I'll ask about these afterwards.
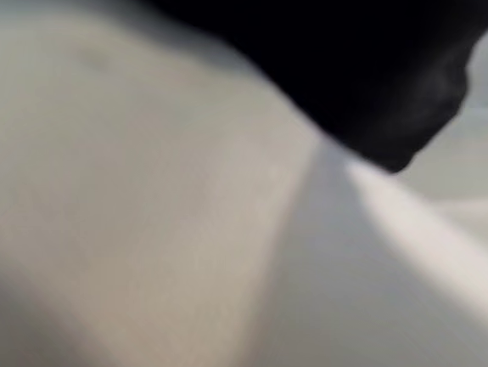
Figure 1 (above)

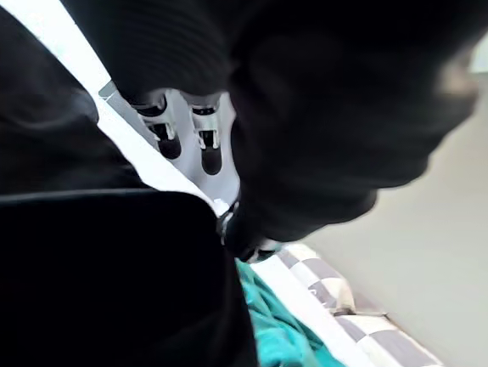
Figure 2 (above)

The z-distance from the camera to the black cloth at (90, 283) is 0.086m.
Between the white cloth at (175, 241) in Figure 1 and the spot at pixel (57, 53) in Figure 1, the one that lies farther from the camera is the spot at pixel (57, 53) in Figure 1.
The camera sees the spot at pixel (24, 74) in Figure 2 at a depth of 0.177m.
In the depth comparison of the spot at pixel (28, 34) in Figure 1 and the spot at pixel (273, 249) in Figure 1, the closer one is the spot at pixel (273, 249) in Figure 1.
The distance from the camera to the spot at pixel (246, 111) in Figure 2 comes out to 0.062m.
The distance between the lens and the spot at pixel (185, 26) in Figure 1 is 0.133m.
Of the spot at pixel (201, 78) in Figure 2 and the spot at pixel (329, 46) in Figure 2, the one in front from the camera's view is the spot at pixel (329, 46) in Figure 2.
